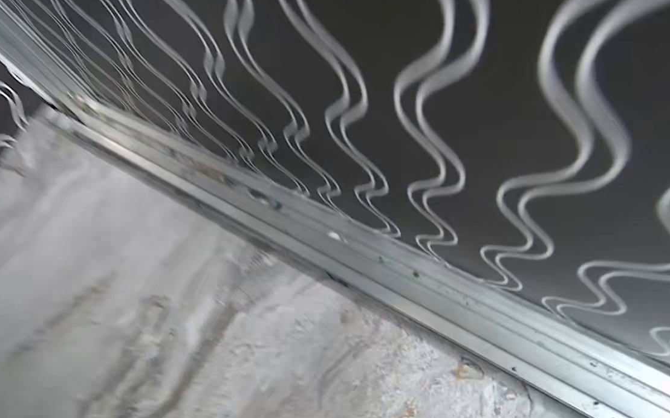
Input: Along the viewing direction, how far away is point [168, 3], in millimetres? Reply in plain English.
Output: The range from the camera to point [168, 3] is 178 mm.
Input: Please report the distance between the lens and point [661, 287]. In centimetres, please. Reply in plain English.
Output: From where the picture was taken, point [661, 287] is about 17.1 cm away.
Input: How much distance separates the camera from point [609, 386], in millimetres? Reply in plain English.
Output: Along the camera's viewing axis, point [609, 386] is 231 mm out.
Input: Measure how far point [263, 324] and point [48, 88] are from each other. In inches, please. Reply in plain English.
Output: A straight line from point [263, 324] to point [48, 88] would be 14.9 in long.
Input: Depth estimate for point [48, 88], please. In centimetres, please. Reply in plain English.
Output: In this image, the depth of point [48, 88] is roughly 42.9 cm.
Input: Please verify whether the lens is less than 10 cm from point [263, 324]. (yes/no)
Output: no
